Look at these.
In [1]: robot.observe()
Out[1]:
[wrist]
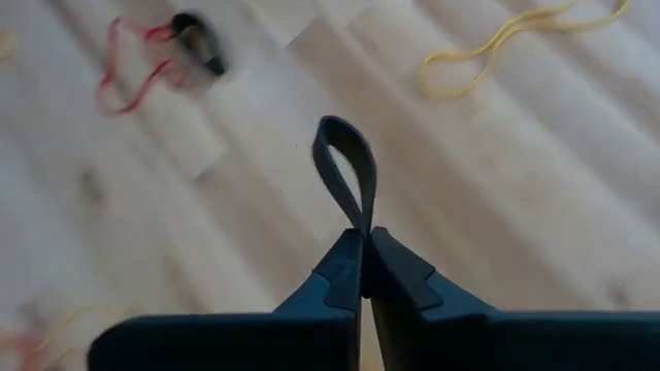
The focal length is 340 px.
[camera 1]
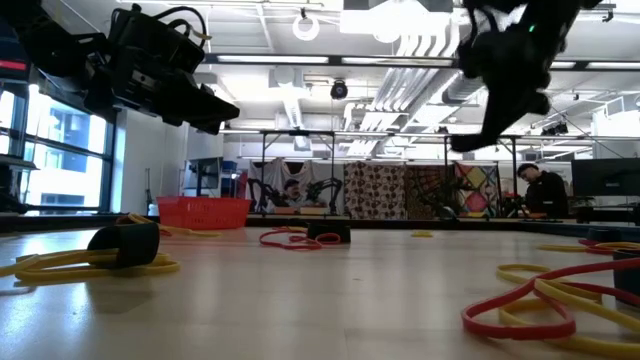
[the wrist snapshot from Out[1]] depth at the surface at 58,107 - 28.8 centimeters
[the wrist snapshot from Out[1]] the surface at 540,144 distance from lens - 22.5 centimeters
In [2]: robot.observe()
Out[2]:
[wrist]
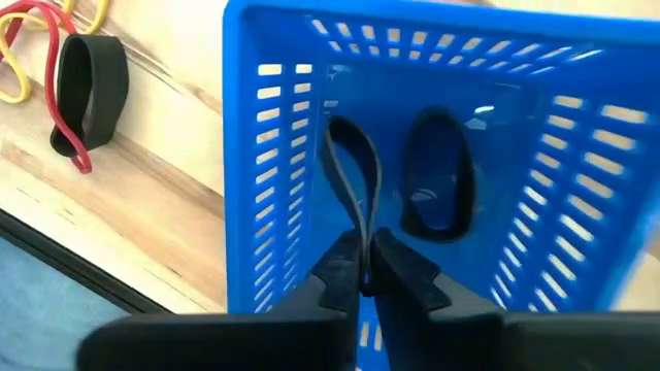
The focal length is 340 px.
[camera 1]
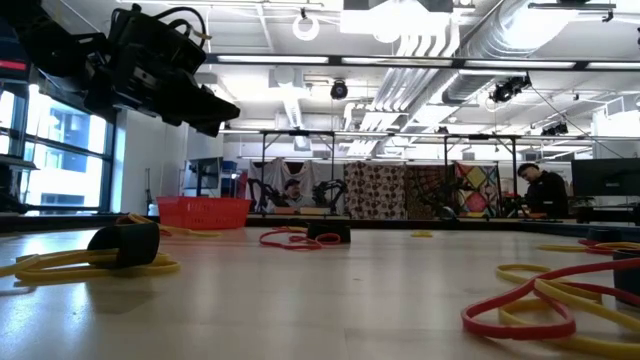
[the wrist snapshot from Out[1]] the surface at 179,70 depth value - 27.3 centimeters
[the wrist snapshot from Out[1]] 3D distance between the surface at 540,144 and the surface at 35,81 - 41.7 centimeters
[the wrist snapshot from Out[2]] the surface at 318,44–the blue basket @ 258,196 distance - 5.5 centimeters
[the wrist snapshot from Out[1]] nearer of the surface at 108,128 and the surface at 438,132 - the surface at 438,132
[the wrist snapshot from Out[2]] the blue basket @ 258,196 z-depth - 11.1 centimeters
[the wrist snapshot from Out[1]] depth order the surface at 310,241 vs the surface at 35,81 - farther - the surface at 35,81
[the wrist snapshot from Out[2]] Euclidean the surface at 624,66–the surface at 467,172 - 6.5 centimeters
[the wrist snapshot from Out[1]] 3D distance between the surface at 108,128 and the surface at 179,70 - 7.8 centimeters
